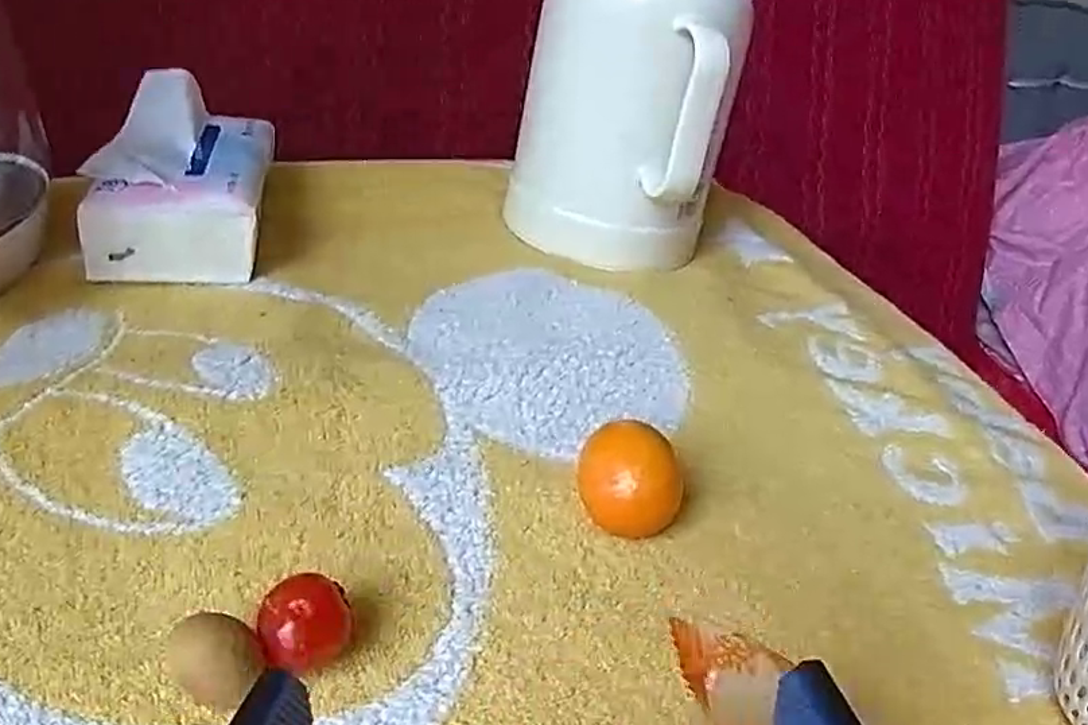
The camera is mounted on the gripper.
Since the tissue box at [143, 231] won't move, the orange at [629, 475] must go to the left in the image to meet it.
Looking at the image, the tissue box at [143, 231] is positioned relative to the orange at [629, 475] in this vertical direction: up.
